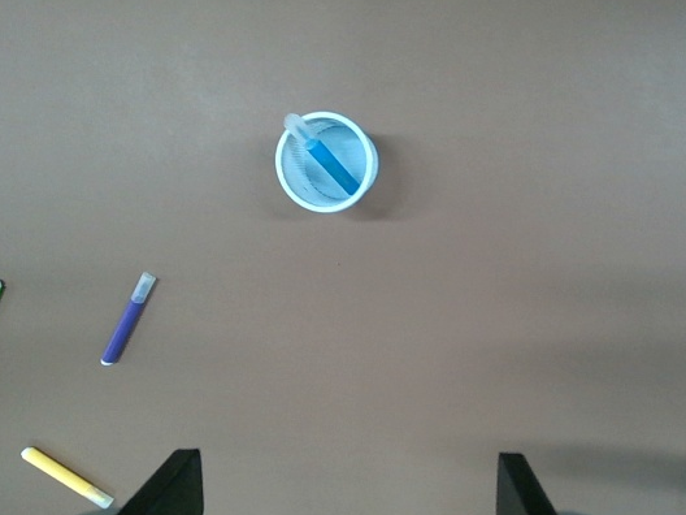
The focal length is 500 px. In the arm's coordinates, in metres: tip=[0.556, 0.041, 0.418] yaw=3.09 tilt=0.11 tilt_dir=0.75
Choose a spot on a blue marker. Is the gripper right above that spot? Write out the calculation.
Blue marker: at (294, 122)
Going straight down, the gripper lands at: (403, 261)
Offset right in the picture ≈ -0.091 m
Offset up in the picture ≈ 0.142 m
Picture right, in the arm's axes = (cos(yaw), sin(yaw)) = (cos(3.09), sin(3.09)) = (-0.999, 0.052)
Picture up, in the arm's axes = (-sin(yaw), cos(yaw)) = (-0.052, -0.999)
Move = offset right × picture right + offset up × picture up = -0.091 × (-0.999, 0.052) + 0.142 × (-0.052, -0.999) = (0.084, -0.147) m
Target = tip + move = (0.556, 0.041) + (0.084, -0.147) = (0.640, -0.106) m
Length of the move = √(0.084² + (-0.147)²) = 0.169 m
Lined up (within 0.02 m)? 0.169 ≥ 0.02, so no
